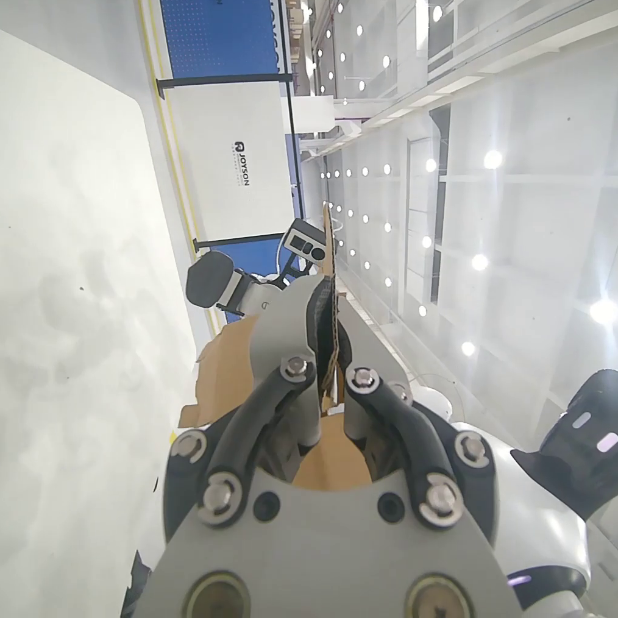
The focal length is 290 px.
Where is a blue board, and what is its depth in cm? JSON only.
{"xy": [218, 20], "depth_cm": 227.8}
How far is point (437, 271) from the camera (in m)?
5.888
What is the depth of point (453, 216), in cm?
521.4
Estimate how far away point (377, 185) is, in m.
7.045
